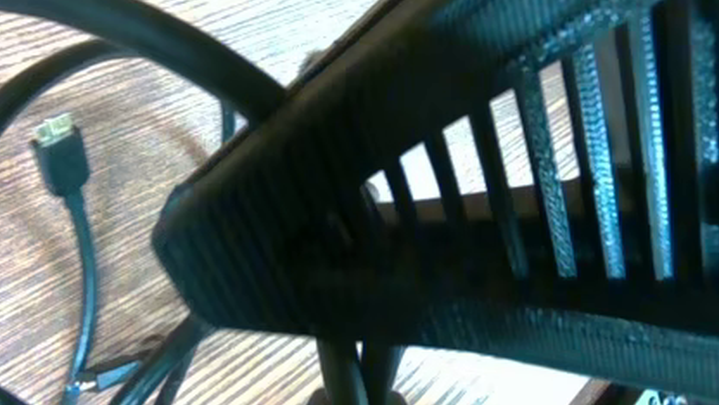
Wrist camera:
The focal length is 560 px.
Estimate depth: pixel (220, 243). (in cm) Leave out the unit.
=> 6.3
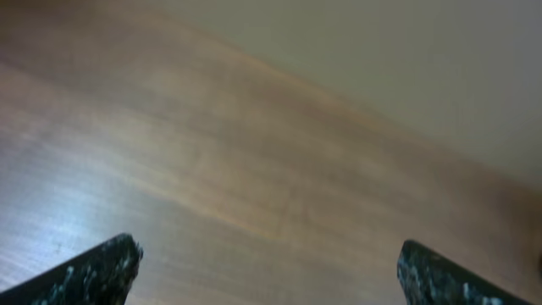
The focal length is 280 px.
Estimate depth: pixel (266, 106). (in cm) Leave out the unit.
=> 55.2
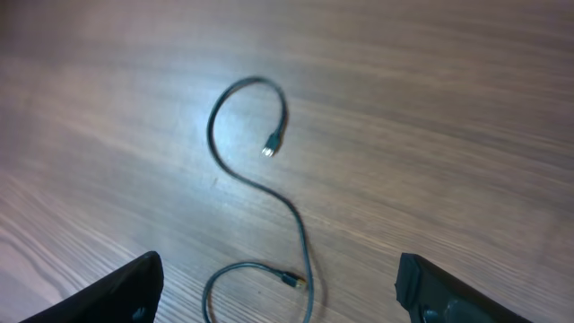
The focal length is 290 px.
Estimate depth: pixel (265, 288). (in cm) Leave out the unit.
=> 36.2
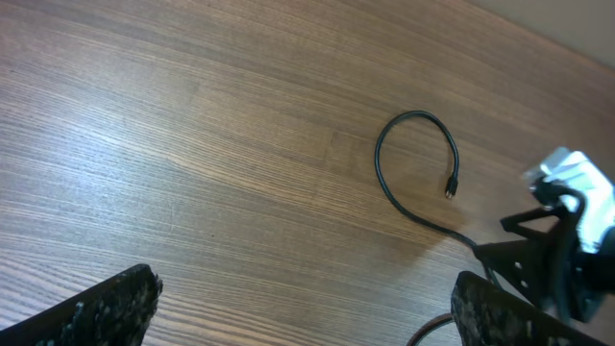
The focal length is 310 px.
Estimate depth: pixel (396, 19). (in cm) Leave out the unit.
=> 43.8
